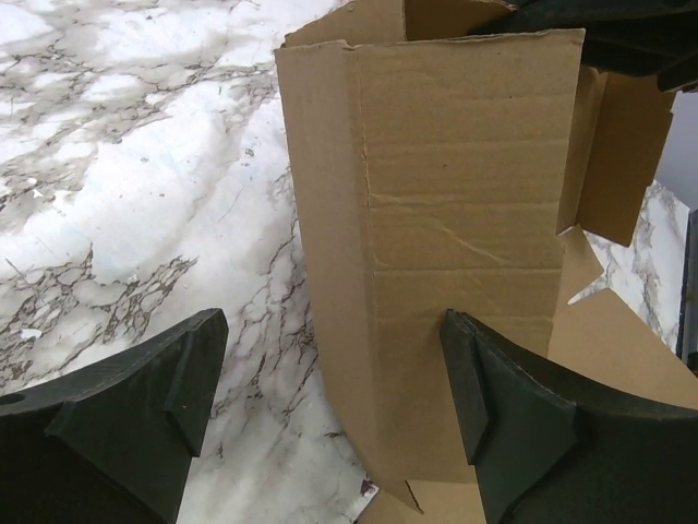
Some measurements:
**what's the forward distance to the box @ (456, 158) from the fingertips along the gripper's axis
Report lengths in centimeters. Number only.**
2.4

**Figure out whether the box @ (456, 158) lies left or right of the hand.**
right

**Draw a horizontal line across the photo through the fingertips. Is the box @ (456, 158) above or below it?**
above

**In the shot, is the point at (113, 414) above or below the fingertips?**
below

